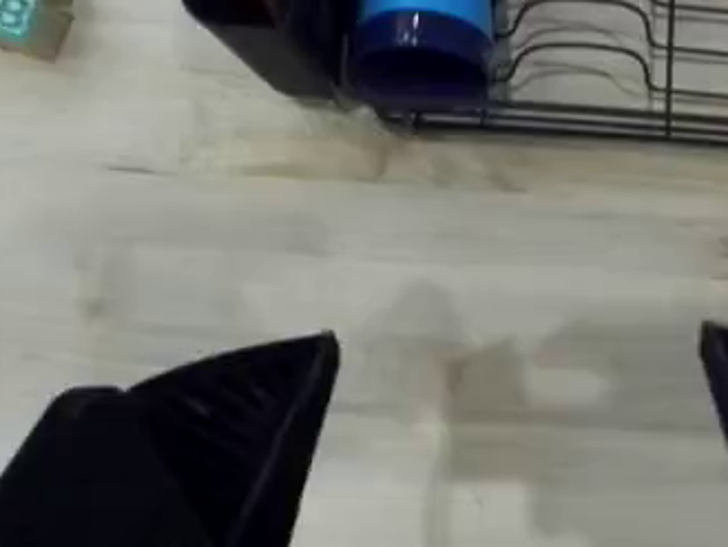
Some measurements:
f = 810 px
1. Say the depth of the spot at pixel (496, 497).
Approximately 45.5 centimeters.
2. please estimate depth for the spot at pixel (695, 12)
About 47.7 centimeters from the camera.
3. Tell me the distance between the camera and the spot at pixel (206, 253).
50.3 centimeters, roughly.
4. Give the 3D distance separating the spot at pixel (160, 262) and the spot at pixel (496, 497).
roughly 24.0 centimeters
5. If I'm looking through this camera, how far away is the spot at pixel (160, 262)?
I'd say 50.7 centimeters.
